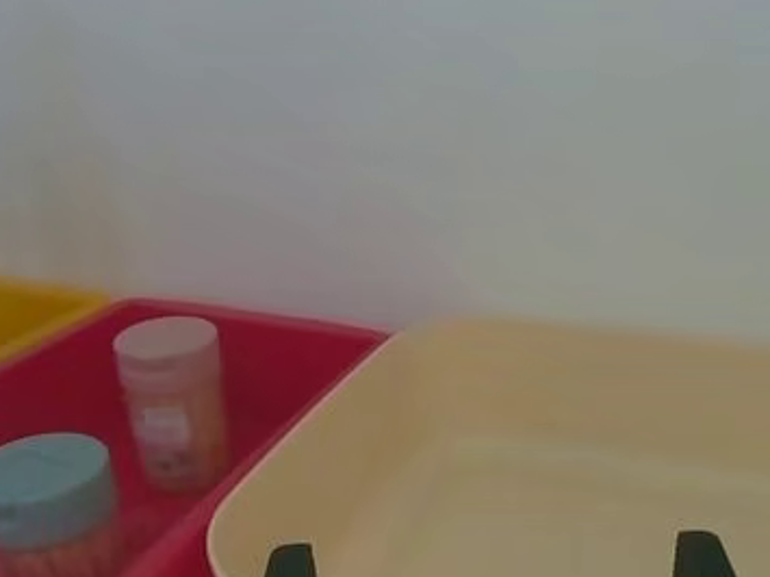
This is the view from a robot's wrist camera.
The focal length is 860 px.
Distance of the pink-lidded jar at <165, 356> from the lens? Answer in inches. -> 15.9 inches
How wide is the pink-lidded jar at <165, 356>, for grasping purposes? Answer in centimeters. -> 4.5 centimeters
